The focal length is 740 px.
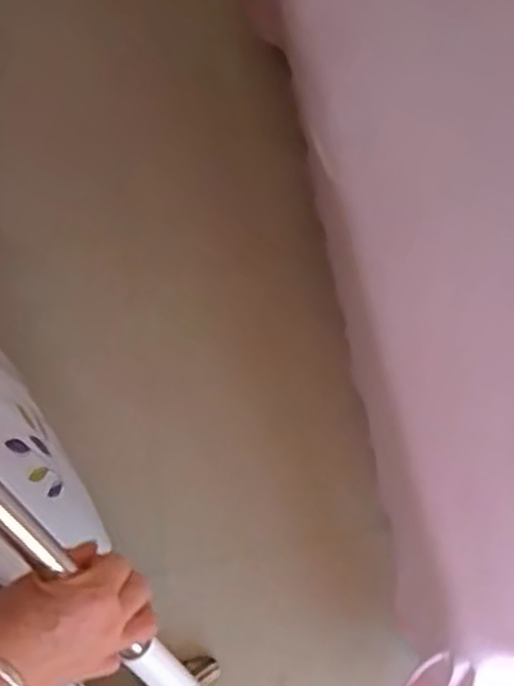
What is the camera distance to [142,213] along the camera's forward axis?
8.111ft

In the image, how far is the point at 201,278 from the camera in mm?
2310

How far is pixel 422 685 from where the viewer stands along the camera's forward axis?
933 millimetres

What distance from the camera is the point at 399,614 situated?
3.781 feet

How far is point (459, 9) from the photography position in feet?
4.566
